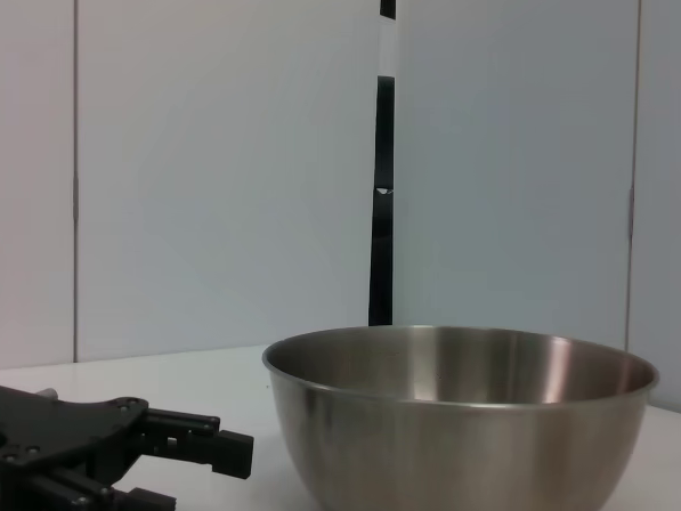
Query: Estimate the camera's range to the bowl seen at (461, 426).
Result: About 31.8cm
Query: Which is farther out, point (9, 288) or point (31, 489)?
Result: Point (9, 288)
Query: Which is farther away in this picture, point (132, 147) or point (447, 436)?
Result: Point (132, 147)
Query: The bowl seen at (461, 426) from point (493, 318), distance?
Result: About 52.7cm
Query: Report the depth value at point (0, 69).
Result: About 72.4cm
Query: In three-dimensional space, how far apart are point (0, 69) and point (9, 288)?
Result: About 22.9cm
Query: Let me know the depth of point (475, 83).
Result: About 82.8cm
